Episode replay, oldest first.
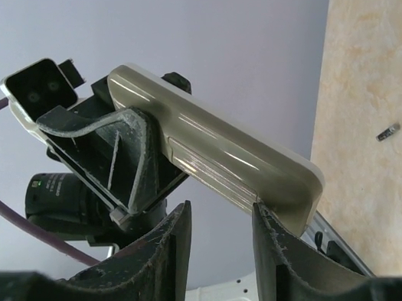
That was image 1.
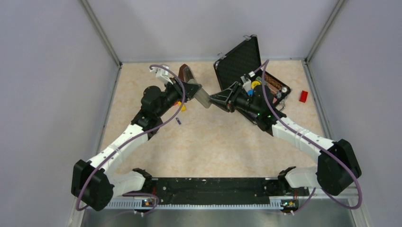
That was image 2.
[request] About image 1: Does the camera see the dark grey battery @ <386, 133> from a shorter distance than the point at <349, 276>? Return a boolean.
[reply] False
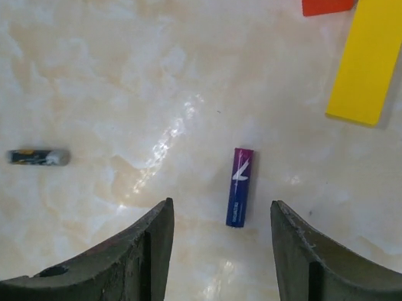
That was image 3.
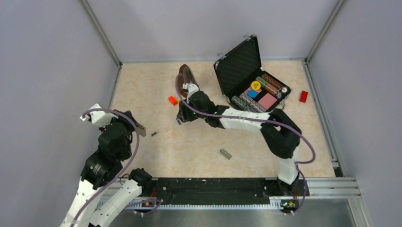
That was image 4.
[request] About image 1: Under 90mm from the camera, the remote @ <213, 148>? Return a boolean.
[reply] False
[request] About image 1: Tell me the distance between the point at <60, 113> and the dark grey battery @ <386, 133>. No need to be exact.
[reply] 408mm.
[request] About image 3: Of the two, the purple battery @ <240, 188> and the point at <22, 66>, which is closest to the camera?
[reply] The purple battery @ <240, 188>.
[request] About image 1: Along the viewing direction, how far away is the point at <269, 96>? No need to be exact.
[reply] 736mm.
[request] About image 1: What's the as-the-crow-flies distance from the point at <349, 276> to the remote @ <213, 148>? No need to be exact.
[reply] 97mm.
